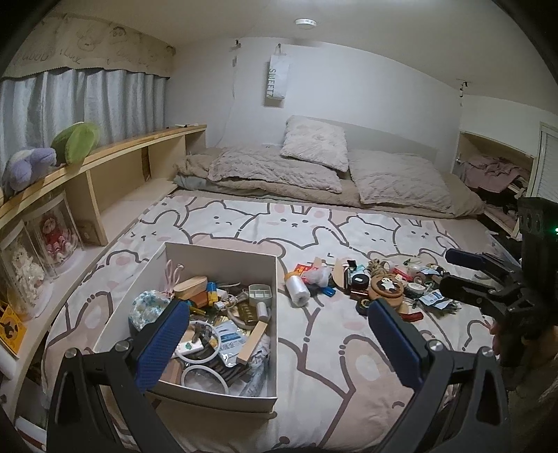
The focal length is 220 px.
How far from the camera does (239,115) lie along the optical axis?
122.5 cm

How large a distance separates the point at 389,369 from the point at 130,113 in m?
1.477

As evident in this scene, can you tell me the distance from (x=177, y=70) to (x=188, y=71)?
3.49 inches

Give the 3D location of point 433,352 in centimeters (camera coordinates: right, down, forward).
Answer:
(6.1, 4.4, 5.8)

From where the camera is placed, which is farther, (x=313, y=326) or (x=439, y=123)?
(x=439, y=123)

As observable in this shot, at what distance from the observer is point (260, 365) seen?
0.300 metres

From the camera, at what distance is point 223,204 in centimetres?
91.5

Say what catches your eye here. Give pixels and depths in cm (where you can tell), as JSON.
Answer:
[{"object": "clear plastic roll", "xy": [295, 290]}, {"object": "white box", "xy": [223, 258], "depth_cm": 46.4}, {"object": "wooden shelf", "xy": [105, 156], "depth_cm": 44.9}]

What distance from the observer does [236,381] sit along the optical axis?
0.273 meters

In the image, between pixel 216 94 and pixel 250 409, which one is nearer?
pixel 250 409

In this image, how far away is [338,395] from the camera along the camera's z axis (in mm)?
294

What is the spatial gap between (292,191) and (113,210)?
841 millimetres

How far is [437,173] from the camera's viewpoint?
3.558ft

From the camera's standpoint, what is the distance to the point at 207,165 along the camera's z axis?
1.012 meters

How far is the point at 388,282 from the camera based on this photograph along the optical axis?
517 mm

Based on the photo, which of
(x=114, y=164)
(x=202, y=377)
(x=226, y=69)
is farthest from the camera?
(x=226, y=69)

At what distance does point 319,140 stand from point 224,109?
2.203 feet

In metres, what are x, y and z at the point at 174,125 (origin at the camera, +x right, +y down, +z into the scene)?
(-0.717, -0.797, 1.225)
